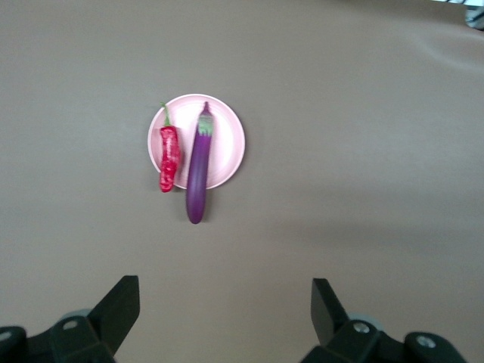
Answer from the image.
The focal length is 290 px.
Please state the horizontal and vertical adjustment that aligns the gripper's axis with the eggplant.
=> 7.7 cm to the left / 9.1 cm up
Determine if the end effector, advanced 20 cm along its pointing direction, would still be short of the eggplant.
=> yes
